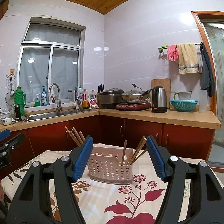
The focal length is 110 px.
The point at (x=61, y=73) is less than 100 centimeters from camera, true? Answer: no
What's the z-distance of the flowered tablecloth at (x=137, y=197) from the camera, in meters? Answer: The camera is 0.277 meters from the flowered tablecloth at (x=137, y=197).
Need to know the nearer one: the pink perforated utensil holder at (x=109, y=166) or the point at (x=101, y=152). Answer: the pink perforated utensil holder at (x=109, y=166)
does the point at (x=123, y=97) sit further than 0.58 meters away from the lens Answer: yes
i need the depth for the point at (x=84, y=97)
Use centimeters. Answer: Estimated at 147.1 centimeters.
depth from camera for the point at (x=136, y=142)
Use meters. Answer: Around 0.861 meters.
